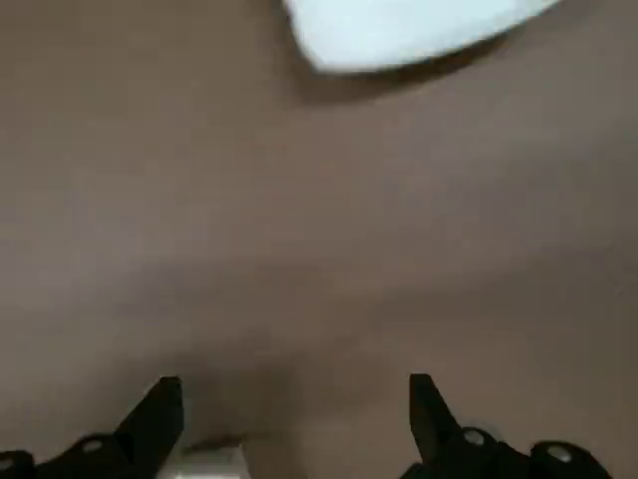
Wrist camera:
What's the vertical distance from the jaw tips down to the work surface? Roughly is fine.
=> 0.09 m
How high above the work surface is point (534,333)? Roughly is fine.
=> 0.00 m
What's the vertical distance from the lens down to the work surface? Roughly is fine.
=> 0.24 m
